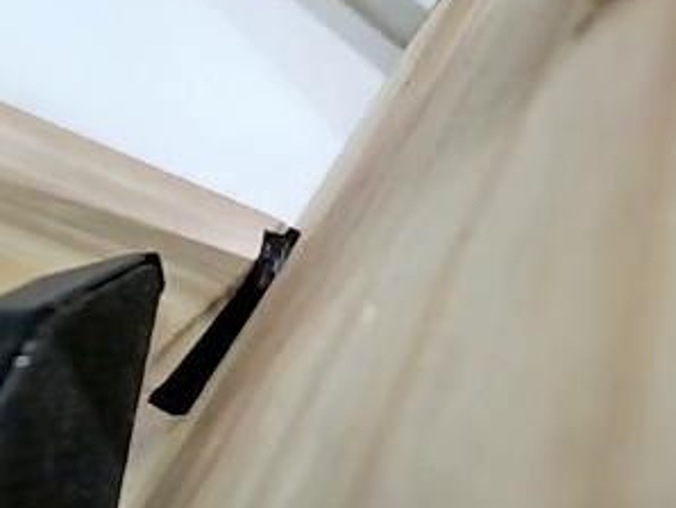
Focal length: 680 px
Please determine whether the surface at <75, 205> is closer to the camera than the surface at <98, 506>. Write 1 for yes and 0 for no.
0
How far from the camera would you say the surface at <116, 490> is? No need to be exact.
Estimated at 0.08 m.
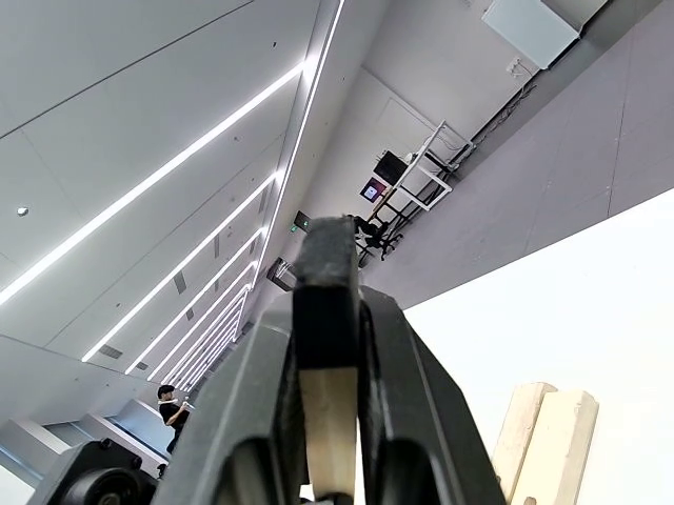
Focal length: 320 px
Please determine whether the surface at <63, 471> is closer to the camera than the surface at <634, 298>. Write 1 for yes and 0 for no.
1
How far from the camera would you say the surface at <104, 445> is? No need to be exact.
Estimated at 0.21 m.
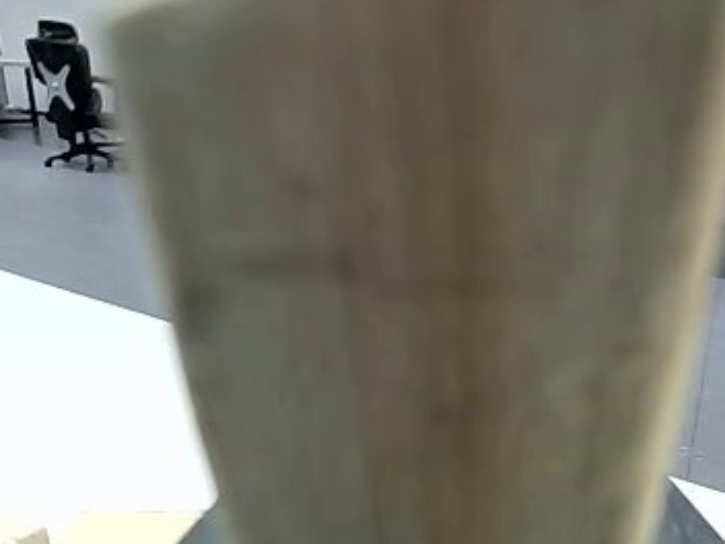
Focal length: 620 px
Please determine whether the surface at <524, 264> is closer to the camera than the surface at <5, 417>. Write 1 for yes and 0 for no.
1
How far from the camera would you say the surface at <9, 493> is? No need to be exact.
Estimated at 0.36 m.
